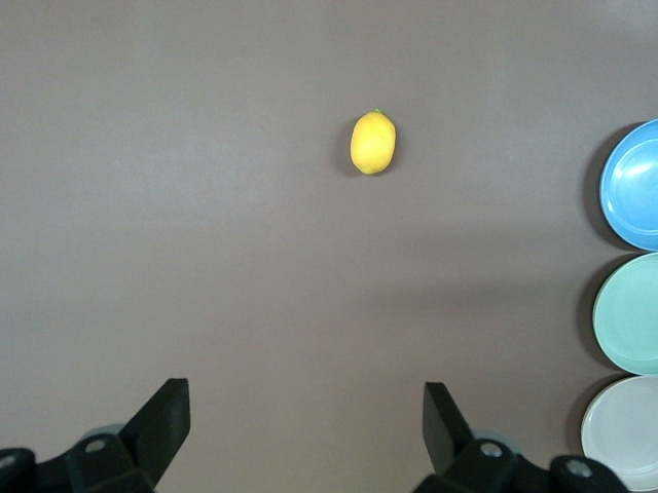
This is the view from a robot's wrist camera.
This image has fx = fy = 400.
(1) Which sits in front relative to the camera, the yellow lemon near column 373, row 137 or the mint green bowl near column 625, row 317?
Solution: The yellow lemon sits closer.
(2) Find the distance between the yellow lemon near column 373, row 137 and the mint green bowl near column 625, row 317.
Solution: Approximately 494 mm.
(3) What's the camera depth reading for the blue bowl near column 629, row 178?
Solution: 598 mm from the camera.
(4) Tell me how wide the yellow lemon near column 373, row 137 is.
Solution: Close to 60 mm.
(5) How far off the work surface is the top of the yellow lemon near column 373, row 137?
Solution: Its top is 57 mm up.
